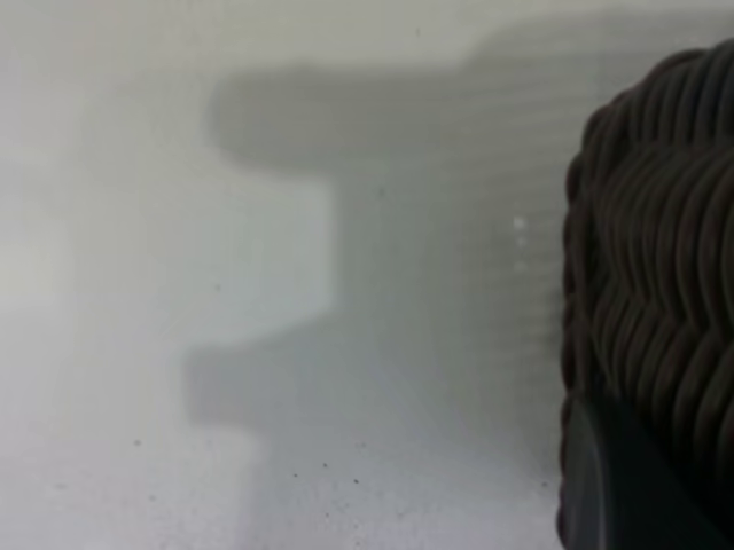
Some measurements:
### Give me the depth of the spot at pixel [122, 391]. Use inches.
8 in from the camera.

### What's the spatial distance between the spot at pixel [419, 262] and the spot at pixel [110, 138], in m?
I'd say 0.09 m.

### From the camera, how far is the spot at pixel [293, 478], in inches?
Its depth is about 8 in.

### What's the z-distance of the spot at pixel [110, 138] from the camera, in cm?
It's roughly 20 cm from the lens.

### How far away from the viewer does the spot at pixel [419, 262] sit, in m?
That's 0.21 m.

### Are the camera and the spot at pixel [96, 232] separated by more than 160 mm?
yes

